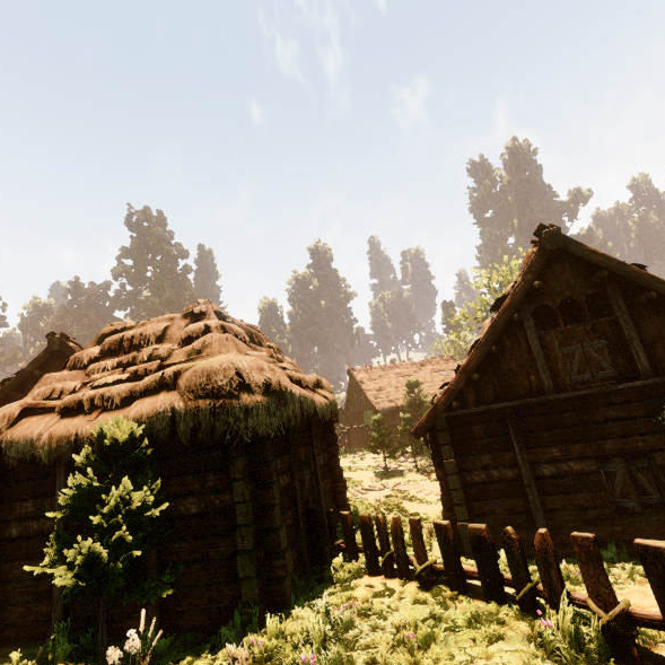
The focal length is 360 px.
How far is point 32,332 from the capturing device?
7813 centimetres

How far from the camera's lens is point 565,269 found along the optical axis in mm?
9845

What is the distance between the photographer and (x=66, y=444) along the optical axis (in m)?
6.56

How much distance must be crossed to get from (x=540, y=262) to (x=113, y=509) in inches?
419

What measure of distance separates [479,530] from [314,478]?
5.75 metres

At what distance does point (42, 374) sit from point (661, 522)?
749 inches

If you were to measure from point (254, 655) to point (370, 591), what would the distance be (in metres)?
2.12

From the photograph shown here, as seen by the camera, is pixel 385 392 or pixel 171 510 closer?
pixel 171 510

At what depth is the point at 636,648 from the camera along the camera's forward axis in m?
3.39

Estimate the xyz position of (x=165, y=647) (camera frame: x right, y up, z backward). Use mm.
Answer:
(-2586, -4865, -5615)

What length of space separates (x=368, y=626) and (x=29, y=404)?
766cm

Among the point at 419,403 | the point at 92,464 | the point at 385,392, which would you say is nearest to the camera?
the point at 92,464

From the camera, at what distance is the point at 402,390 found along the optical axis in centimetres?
3492

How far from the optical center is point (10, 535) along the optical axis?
7.23m

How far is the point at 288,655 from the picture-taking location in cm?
399

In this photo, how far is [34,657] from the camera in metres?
5.99

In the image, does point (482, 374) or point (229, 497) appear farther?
point (482, 374)

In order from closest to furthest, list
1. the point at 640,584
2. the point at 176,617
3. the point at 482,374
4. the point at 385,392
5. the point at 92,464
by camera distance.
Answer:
the point at 92,464 → the point at 176,617 → the point at 640,584 → the point at 482,374 → the point at 385,392

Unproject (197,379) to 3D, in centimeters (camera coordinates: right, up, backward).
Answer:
(-245, -86, -649)

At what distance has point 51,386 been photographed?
25.7ft

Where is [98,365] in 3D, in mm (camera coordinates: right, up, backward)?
(-5418, -765, -8290)

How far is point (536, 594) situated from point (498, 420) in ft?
18.8

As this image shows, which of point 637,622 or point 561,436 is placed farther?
point 561,436
